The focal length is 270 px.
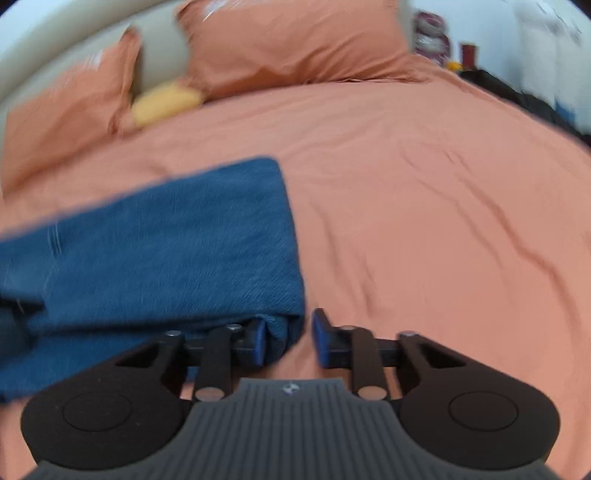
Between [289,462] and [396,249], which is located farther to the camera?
[396,249]

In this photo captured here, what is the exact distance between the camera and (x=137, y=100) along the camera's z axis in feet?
1.987

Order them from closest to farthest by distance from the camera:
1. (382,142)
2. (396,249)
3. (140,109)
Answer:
(396,249) < (382,142) < (140,109)

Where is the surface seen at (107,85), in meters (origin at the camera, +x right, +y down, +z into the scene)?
(-0.502, -0.441, 0.501)

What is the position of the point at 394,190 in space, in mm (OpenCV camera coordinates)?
(104, -63, 269)

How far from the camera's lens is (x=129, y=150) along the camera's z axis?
48.2 centimetres

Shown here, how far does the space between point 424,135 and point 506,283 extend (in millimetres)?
279

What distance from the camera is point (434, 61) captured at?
89.6 cm

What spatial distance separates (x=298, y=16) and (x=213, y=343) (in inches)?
31.12

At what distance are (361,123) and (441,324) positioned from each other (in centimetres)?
35.5

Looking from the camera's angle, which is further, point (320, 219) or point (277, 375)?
point (320, 219)

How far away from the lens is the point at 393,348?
0.086 m

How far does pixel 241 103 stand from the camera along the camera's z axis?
1.809 feet

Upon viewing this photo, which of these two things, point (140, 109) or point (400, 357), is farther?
point (140, 109)

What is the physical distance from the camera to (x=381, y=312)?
178mm

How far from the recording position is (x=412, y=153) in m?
0.325

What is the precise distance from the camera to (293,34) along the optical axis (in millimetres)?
541

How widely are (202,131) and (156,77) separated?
0.482m

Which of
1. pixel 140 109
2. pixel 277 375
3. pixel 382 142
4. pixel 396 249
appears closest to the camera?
pixel 277 375

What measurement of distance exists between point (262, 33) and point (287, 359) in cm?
73.2

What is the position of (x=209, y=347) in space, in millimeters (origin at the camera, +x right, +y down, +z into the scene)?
(-27, 30, 78)

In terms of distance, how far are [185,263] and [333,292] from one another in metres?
0.103

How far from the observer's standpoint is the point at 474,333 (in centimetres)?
15.0
